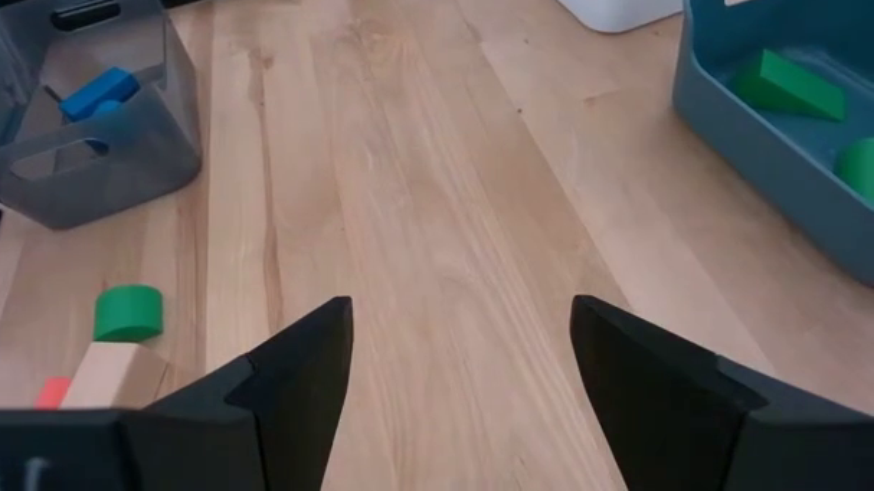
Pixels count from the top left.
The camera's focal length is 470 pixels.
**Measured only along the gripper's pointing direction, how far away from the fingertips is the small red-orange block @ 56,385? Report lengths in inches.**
~4 inches.

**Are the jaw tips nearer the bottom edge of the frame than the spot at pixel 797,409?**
No.

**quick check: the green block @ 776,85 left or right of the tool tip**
Right.

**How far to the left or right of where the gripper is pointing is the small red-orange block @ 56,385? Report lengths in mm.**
206 millimetres to the left.

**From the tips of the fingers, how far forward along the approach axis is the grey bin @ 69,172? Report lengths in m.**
~0.20 metres.

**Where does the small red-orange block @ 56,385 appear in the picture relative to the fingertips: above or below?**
Below.

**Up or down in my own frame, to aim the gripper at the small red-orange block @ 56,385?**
Down.

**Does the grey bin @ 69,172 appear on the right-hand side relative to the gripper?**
No.

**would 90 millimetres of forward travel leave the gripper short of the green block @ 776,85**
Yes.

